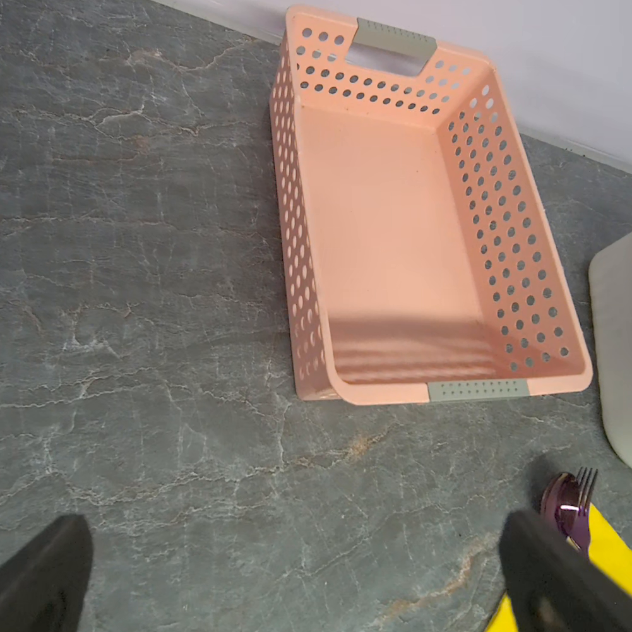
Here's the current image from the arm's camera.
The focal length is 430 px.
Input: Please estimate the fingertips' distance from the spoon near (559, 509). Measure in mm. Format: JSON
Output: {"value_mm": 345}
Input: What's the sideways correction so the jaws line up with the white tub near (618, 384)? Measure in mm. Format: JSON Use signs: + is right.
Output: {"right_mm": 311}
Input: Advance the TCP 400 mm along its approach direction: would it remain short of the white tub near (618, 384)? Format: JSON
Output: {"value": false}
